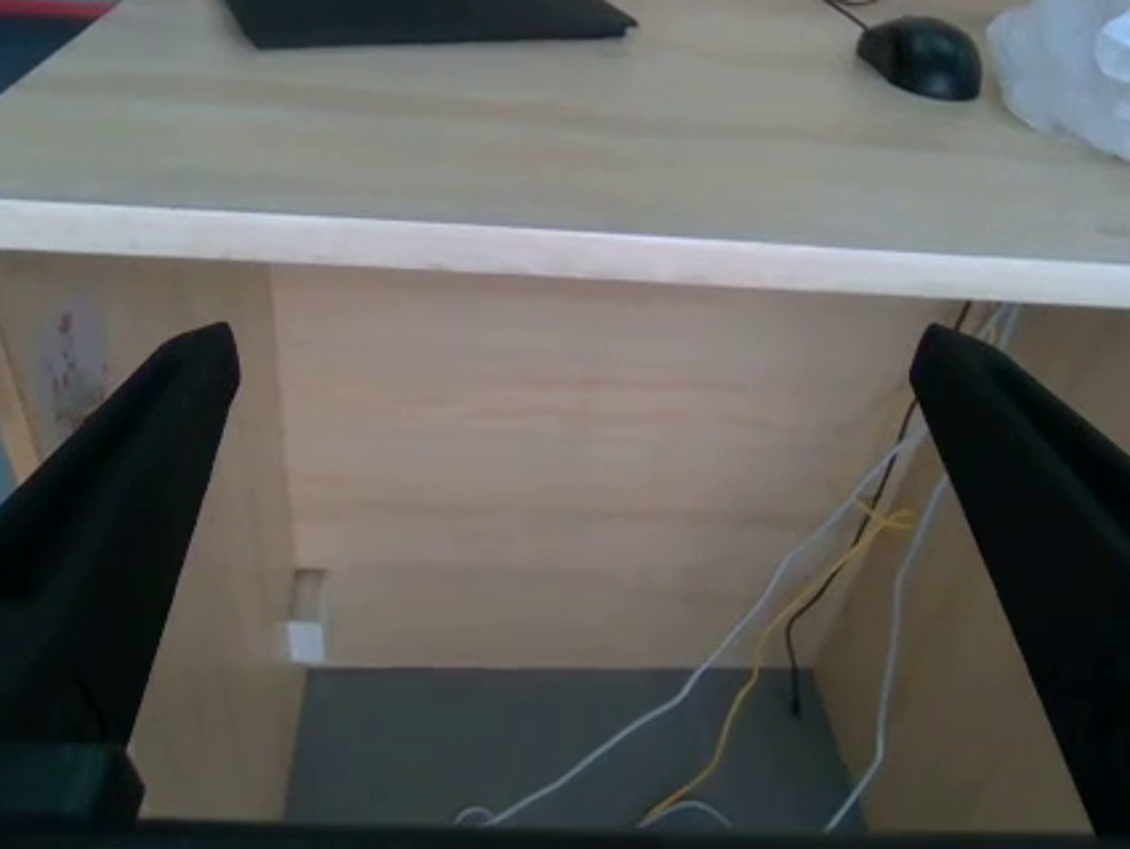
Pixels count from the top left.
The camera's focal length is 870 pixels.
**To set a cup down as far from the black mouse as possible, which side of the image should it go on, right or left?**
left

**Would the black mouse have to move leftward in the picture to reach its centre?**
yes

